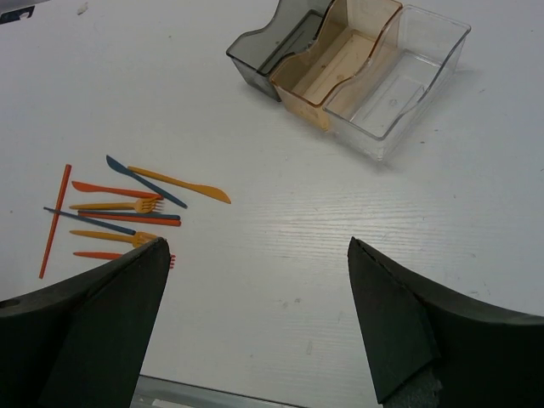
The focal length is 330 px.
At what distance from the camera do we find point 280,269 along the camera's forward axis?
0.395m

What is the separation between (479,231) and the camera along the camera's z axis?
34.1cm

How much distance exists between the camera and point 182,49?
556 millimetres

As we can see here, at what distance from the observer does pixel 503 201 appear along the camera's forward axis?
0.343 metres

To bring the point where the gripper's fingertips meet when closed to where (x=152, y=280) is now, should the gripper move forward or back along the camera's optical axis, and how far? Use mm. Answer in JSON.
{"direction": "back", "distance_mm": 21}

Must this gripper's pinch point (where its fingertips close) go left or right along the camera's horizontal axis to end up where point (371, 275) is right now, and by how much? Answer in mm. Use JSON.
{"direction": "right", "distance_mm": 41}

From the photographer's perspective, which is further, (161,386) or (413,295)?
(161,386)

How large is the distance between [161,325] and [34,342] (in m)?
0.386

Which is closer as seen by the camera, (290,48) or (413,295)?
(413,295)

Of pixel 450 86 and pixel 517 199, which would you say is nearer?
pixel 517 199

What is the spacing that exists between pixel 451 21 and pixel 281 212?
0.924ft

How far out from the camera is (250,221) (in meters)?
0.424

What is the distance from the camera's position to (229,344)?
0.387m

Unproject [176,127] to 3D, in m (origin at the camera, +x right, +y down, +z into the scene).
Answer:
(-0.147, -0.124, 0.508)

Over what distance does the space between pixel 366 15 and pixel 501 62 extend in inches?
6.80

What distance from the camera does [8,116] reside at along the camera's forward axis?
2.143ft

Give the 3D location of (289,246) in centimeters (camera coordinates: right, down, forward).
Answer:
(2.0, 4.5, 39.9)

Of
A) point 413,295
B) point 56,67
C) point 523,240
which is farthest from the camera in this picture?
point 56,67

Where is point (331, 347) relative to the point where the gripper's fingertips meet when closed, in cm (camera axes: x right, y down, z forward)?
(7.0, 13.0, 20.3)

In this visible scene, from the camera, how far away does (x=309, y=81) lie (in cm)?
45.9

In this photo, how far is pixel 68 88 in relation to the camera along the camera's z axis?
0.619 m

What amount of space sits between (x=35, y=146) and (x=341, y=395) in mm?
644

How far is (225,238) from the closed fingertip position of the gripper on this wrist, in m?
0.285

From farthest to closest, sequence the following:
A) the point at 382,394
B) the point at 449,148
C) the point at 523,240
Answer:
the point at 449,148 > the point at 523,240 > the point at 382,394

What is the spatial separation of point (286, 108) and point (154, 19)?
35.0 cm

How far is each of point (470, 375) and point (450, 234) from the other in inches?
12.83

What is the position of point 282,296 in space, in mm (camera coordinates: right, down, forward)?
(12, 100, 384)
